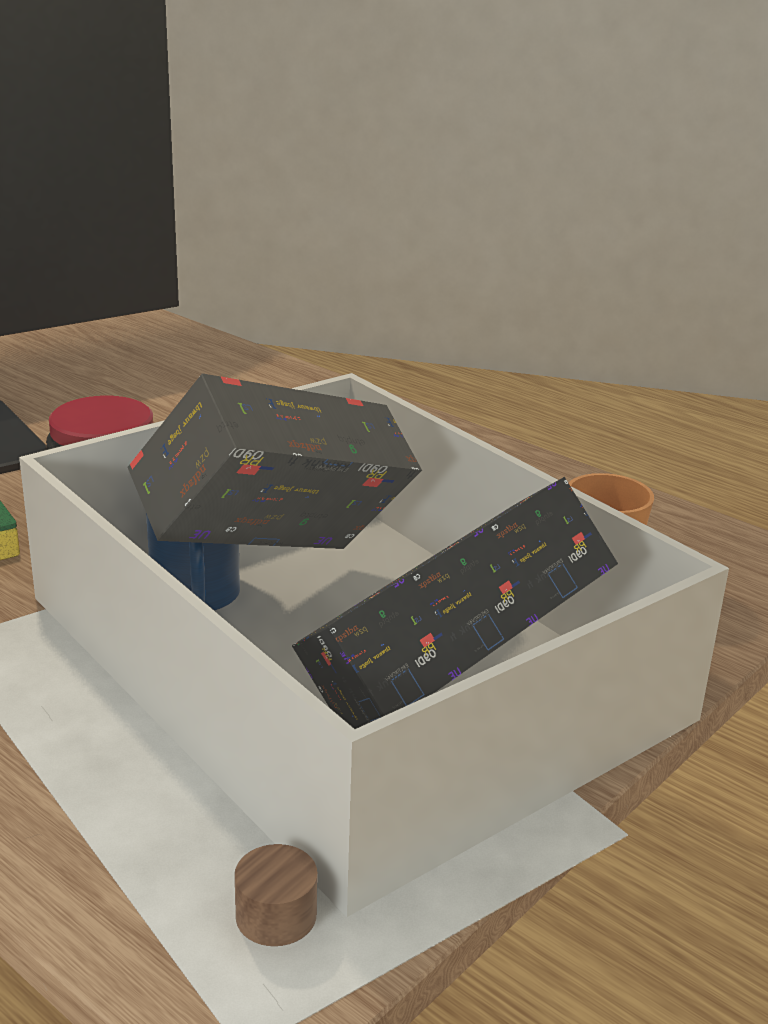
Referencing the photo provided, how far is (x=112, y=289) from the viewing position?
1.210 meters

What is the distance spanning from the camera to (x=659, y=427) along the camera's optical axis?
3.119 metres

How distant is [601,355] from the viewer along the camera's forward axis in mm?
3344

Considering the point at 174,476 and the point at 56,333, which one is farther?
the point at 56,333

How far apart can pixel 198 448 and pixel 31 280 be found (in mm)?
453

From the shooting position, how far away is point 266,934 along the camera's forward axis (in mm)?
651

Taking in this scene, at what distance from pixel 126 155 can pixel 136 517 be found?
0.393 m

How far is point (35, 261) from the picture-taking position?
115.4 centimetres

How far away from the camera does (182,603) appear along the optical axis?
73.6cm

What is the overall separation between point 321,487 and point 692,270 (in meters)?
2.548

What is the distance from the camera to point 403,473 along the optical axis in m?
0.894

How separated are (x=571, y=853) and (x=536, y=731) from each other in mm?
75

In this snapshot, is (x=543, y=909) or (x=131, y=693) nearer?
(x=131, y=693)

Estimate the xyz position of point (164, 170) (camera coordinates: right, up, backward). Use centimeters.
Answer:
(-21.1, 32.9, -119.0)

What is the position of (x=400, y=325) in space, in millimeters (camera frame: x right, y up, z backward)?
(46, 517, -3430)

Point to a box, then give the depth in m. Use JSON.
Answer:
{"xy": [455, 607], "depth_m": 0.736}

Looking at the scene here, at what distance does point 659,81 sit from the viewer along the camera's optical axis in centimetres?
300.1

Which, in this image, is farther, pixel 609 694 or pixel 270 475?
pixel 270 475
